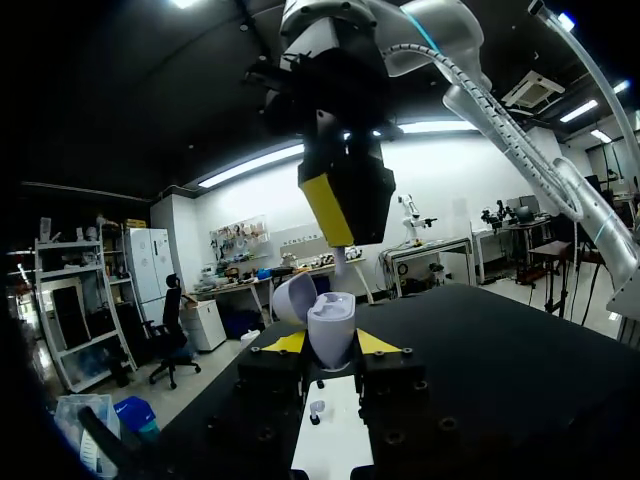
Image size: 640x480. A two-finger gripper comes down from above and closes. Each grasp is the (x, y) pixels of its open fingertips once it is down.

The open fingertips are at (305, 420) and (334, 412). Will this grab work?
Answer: Yes

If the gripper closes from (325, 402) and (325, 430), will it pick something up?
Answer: Yes

